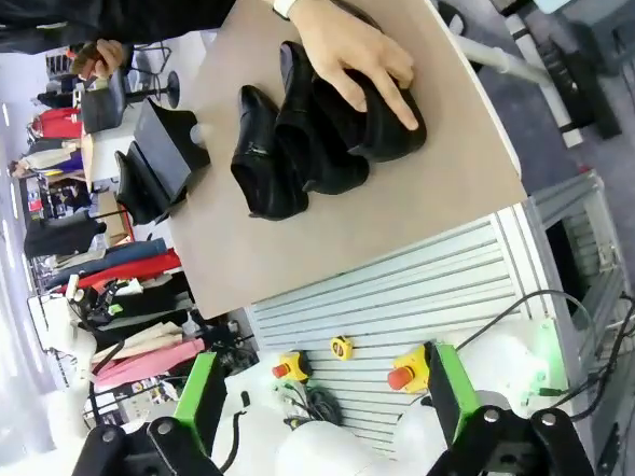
**Question:** What's the camera's distance to the surface at (482, 347)? (Unit: mm) Reply in plain English.
**Answer:** 603 millimetres, roughly.

**Question:** What's the camera's distance to the surface at (220, 139)? (Unit: mm) Reply in plain English.
**Answer:** 899 millimetres, roughly.

**Question:** What's the camera's distance to the surface at (238, 151)? (Unit: mm) Reply in plain English.
**Answer:** 682 millimetres, roughly.

**Question:** What's the camera's distance to the surface at (63, 138)? (Unit: mm) Reply in plain English.
**Answer:** 3832 millimetres, roughly.

**Question:** What's the camera's distance to the surface at (482, 129)? (Unit: mm) Reply in plain English.
**Answer:** 415 millimetres, roughly.

